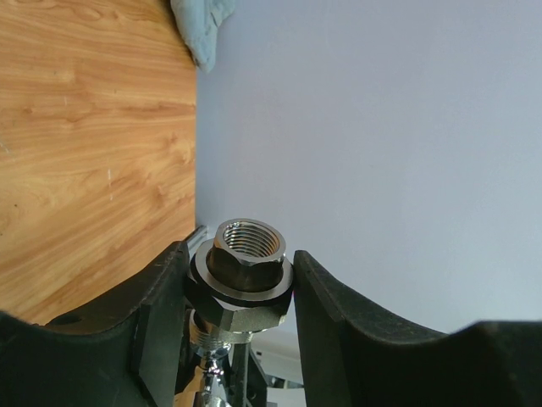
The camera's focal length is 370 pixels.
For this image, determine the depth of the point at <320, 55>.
about 71.8 cm
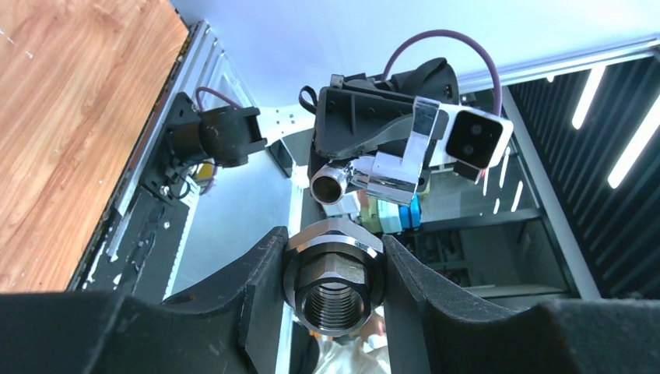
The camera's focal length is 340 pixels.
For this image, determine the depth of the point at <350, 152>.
about 19.8 cm
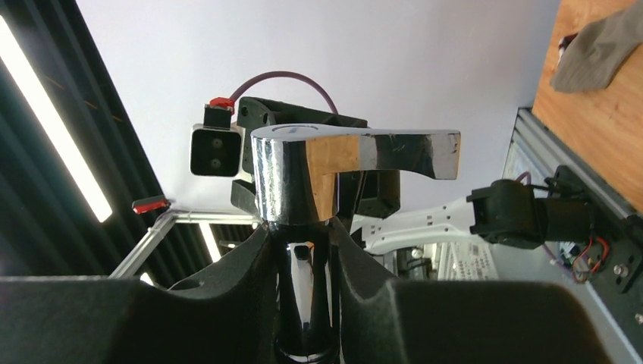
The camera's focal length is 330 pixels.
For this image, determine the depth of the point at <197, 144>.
about 27.1 cm
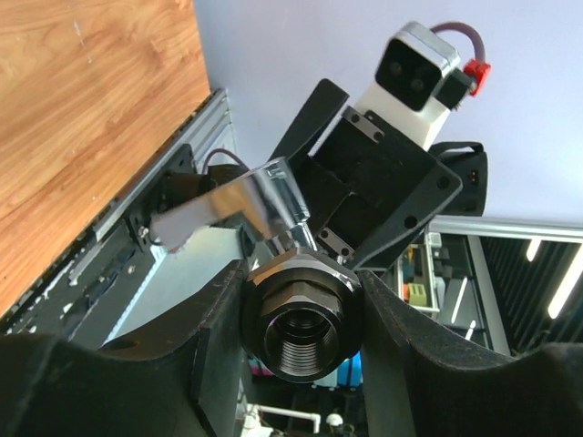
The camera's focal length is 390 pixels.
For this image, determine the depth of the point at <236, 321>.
about 10.6 cm
